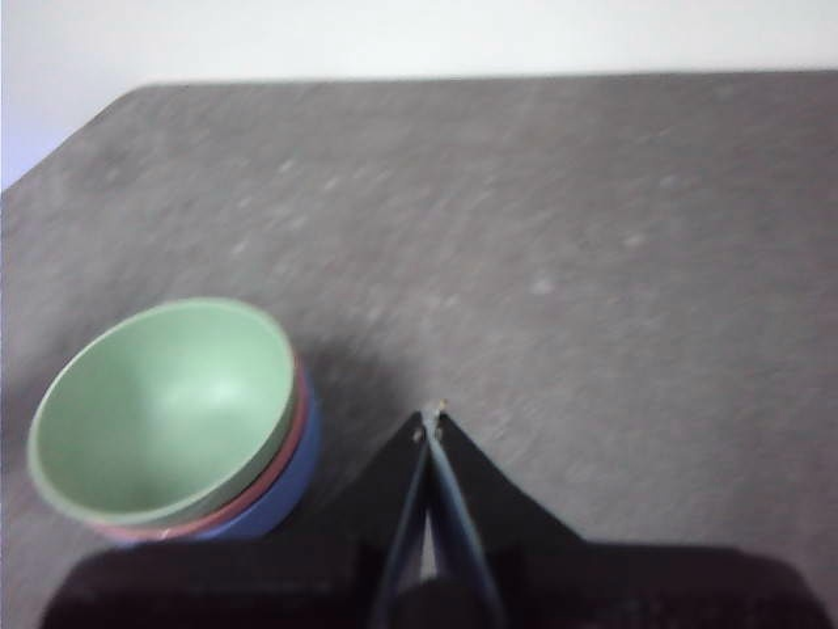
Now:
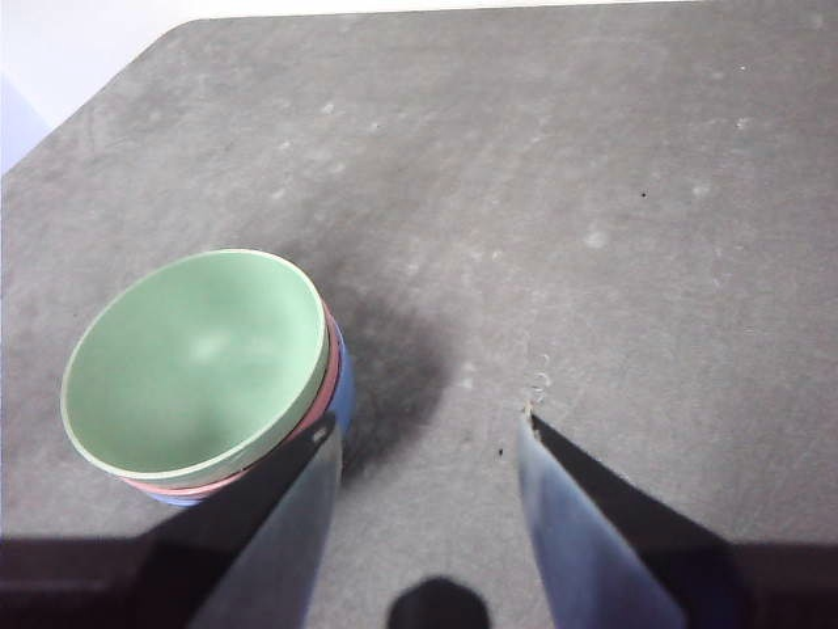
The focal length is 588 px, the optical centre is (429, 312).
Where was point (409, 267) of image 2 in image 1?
[369, 315]
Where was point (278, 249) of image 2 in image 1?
[241, 300]
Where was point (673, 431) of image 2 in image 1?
[621, 459]
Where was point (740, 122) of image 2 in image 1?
[664, 180]
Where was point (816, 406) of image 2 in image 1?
[744, 430]
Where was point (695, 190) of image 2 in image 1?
[629, 241]
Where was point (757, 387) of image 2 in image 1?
[692, 415]
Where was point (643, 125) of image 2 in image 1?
[579, 183]
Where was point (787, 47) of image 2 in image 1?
[702, 115]
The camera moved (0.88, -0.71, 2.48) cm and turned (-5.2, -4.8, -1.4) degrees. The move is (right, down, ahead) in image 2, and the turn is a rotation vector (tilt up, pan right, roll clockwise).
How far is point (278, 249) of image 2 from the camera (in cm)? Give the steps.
Same point in image 1: (241, 300)
Lens distortion: small
Corrected for the turn = (241, 300) rotated by (5.2, 4.8, 1.4) degrees = (294, 243)
Shift in x = 294 - 278 = 16 px
Pixels from centre = 294 - 429 = -135 px
Depth = (focal length · move right - pixels from centre · move ahead) / shift = (588 · 0.88 - (-135) · 2.48) / 16 = (517.44 - (-334.8)) / 16 = 852.24 / 16 = 53.3 cm
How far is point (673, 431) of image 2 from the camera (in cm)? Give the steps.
Same point in image 1: (621, 459)
Lens distortion: small
Corrected for the turn = (621, 459) rotated by (5.2, 4.8, 1.4) degrees = (670, 412)
Shift in y = 412 - 431 = -19 px
Pixels from centre = 412 - 312 = 100 px
Depth = (focal length · move down - pixels from centre · move ahead) / shift = (588 · (-0.71) - 100 · 2.48) / (-19) = (-417.48 - 248) / (-19) = -665.48 / (-19) = 35.0 cm
